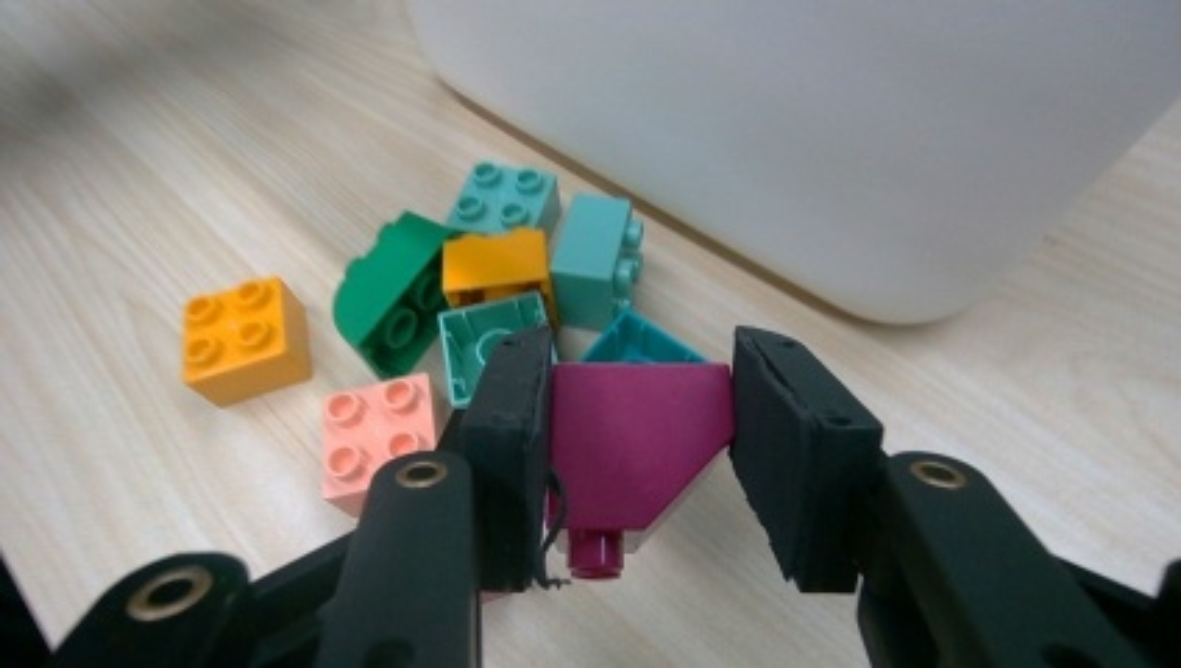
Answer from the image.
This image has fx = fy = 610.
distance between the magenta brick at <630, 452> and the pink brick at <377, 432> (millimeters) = 97
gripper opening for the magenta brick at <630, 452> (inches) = 0.9
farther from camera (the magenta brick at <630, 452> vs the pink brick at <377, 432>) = pink brick
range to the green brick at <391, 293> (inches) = 7.0
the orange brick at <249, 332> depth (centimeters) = 18.7
